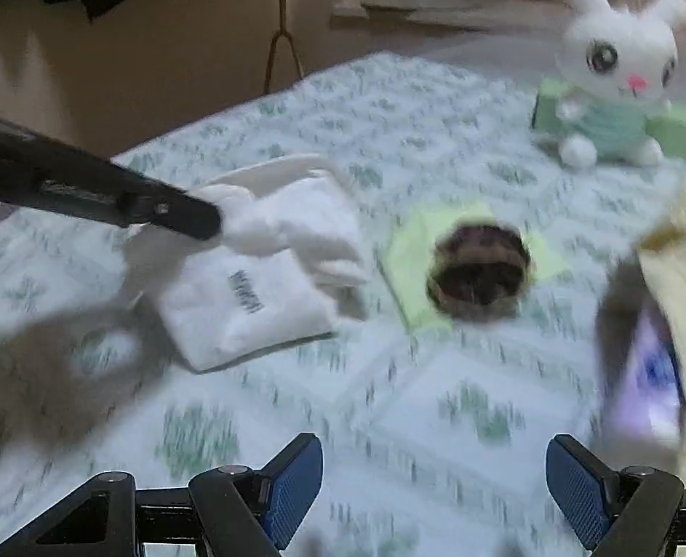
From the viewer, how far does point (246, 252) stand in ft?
0.873

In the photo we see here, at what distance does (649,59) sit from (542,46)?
1.780ft

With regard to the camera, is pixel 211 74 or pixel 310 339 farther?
pixel 211 74

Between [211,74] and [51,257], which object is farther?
[211,74]

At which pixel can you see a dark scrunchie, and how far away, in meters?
(480, 270), 0.277 meters

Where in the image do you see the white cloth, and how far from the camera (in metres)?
[262, 285], 0.268 metres

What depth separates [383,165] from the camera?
0.461 metres

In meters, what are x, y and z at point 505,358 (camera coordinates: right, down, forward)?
(0.081, 0.040, 0.261)

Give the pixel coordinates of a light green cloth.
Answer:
(411, 256)

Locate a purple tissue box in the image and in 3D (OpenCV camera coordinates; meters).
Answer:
(647, 372), at (0.102, 0.031, 0.162)

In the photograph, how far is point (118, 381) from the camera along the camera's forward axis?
0.878 ft

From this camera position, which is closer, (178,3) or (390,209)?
(390,209)

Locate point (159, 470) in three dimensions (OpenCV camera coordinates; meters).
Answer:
(-0.083, 0.082, 0.221)

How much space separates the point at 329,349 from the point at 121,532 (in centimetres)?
21.1

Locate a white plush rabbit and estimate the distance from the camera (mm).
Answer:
[622,81], 397 mm

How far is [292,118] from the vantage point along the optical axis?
563 millimetres

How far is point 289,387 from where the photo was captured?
0.257 metres

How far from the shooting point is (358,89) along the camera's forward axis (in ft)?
2.086

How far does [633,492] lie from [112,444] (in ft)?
0.737

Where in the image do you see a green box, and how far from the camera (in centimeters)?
(676,129), 46.1 centimeters

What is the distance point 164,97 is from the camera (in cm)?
133.5

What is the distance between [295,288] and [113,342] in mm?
115

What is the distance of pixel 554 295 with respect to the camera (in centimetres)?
30.0
